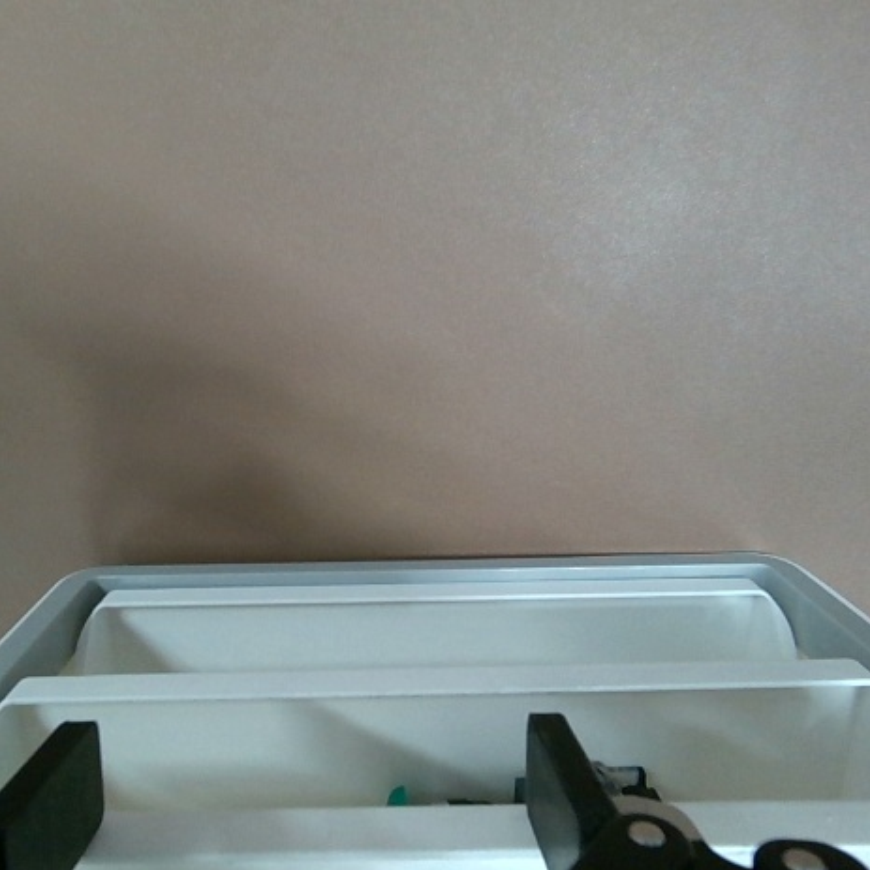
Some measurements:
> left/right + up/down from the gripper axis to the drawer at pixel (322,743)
0.2cm left, then 2.1cm down
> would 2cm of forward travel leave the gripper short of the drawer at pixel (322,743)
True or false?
true
